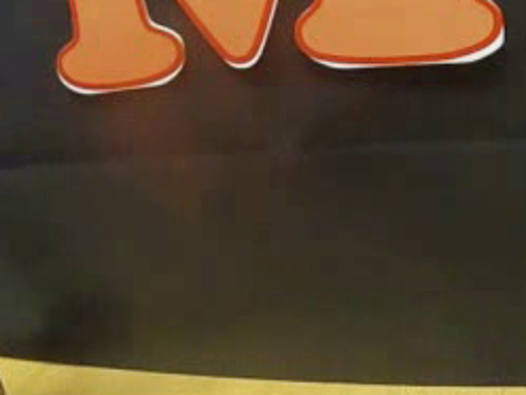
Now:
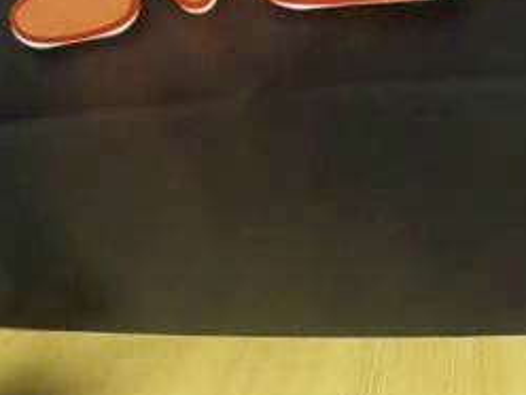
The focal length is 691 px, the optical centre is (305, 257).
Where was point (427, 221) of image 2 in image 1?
[456, 274]
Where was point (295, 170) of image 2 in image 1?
[331, 221]
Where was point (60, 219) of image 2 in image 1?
[97, 258]
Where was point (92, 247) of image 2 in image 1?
[127, 286]
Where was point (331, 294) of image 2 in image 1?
[360, 340]
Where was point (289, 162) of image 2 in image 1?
[325, 213]
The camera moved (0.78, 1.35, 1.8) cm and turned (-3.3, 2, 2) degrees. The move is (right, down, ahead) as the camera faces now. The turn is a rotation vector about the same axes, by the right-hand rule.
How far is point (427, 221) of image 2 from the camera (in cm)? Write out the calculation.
In image 1: (456, 274)
Lens distortion: small
With the camera's turn undone = (456, 274) rotated by (3.3, -2, -2) degrees = (431, 229)
Parallax in y = 229 - 221 = 8 px, too small to triangulate
Depth ≈ 62.0 cm
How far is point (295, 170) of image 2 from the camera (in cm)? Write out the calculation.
In image 1: (331, 221)
Lens distortion: too large to triangulate
Depth ≈ 60.4 cm
